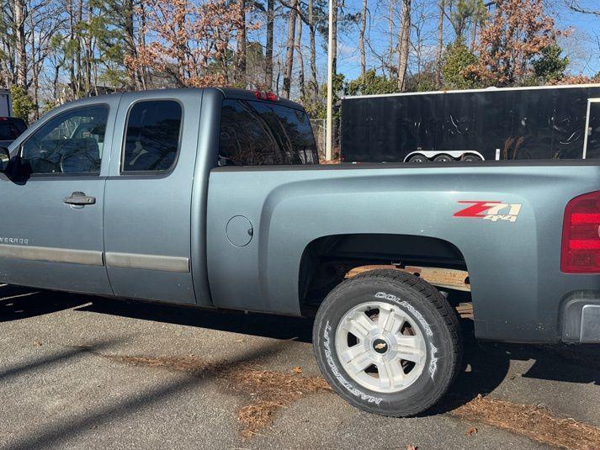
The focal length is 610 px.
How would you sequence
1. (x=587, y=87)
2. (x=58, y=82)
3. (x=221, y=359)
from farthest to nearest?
(x=58, y=82)
(x=587, y=87)
(x=221, y=359)

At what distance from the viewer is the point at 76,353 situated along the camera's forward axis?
4.51 m

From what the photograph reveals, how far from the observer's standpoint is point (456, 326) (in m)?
3.39

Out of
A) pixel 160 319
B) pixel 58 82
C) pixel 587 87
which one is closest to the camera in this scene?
pixel 160 319

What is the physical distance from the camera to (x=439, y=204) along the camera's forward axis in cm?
330

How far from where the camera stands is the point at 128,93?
436 cm

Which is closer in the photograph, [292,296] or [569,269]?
[569,269]

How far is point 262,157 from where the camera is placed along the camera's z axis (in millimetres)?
4445

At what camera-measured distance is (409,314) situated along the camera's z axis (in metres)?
3.43

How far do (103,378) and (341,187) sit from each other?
205cm

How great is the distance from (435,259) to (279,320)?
1879mm

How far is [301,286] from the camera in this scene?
3.80m

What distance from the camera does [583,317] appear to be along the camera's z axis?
3167mm

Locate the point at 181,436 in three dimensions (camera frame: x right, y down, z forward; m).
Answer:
(-0.64, 1.15, 3.27)

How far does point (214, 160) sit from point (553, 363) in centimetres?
276

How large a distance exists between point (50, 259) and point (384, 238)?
2.49 metres

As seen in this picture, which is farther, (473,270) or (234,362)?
(234,362)

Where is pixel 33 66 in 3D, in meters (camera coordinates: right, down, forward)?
(-17.98, -10.66, 40.71)

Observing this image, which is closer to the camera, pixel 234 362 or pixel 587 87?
pixel 234 362

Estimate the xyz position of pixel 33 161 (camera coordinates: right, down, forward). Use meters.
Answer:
(-2.07, -0.50, 4.66)

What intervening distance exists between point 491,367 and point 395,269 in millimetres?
1221

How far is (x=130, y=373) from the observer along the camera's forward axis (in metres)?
4.14

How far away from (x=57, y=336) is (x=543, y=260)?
12.2ft
